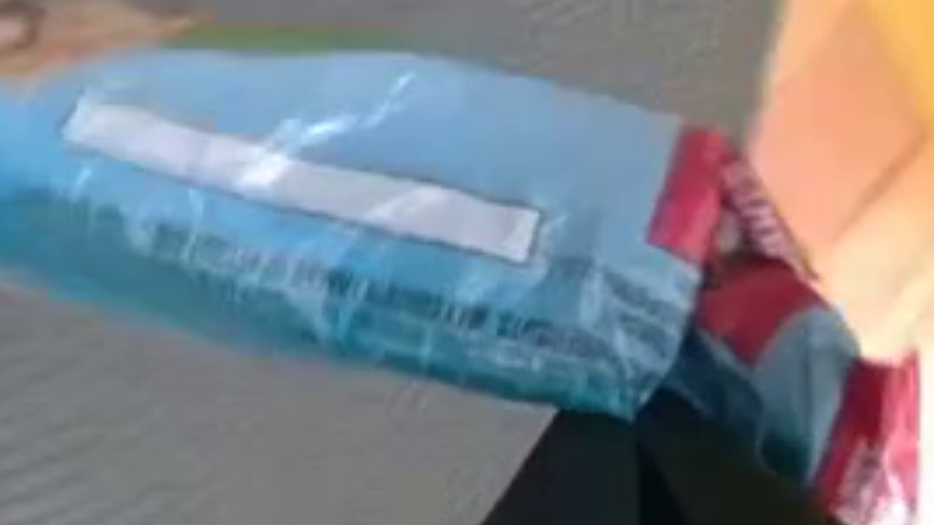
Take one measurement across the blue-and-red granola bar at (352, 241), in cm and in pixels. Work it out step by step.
Physical size ≈ 2.8 cm
Endpoints: (320, 356), (405, 53)
Size in pixels = √((405 - 320)² + (356 - 53)²) = 315 px
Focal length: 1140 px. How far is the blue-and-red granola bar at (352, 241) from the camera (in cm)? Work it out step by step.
Depth = focal length × physical size / size in pixels = 1140 × 2.8 / 315 = 10.1 cm
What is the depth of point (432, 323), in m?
0.098
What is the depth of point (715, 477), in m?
0.081
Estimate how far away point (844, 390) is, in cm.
9.6
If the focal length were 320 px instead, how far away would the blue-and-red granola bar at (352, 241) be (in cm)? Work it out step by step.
Depth = focal length × physical size / size in pixels = 320 × 2.8 / 315 = 2.8 cm
